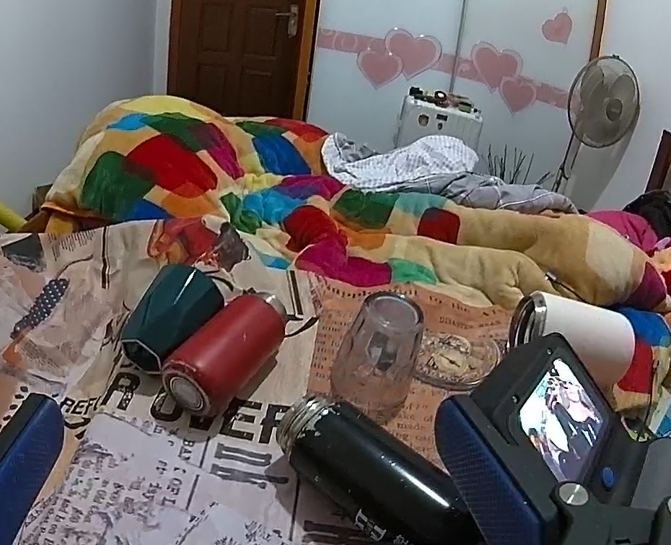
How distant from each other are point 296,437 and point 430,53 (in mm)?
2149

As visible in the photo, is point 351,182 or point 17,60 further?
point 17,60

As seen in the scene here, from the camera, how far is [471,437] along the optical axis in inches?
3.82

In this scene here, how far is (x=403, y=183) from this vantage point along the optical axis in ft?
3.232

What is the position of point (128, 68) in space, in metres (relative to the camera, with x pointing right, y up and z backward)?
(-1.156, 1.202, -2.180)

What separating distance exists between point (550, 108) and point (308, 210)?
6.282 feet

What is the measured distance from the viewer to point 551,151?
218.3 cm

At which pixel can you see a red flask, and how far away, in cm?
(223, 356), 33.1 cm

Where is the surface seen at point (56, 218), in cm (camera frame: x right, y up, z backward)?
(-55.2, 11.1, -75.7)

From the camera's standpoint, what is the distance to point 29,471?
0.077 metres

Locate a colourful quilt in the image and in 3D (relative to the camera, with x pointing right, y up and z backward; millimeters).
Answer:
[248, 169], at (-193, 236, -978)

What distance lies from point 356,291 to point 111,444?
43.1 cm

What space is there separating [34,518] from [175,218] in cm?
52.6

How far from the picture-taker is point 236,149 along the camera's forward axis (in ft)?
3.190

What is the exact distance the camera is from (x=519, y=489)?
0.252ft

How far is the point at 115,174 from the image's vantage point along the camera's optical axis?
28.39 inches

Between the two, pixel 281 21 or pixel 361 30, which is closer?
pixel 361 30

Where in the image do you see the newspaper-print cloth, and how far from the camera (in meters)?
[147, 479], 0.276 meters

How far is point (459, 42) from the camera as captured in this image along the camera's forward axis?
195.4 cm

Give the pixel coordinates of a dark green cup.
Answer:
(172, 313)

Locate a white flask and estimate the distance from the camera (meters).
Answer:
[580,331], 0.400 meters

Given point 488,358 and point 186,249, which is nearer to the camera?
point 488,358

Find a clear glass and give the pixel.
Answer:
[378, 360]
